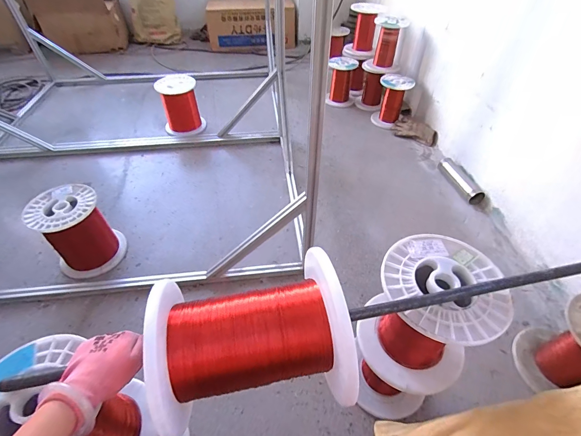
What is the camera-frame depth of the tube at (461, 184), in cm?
134.3
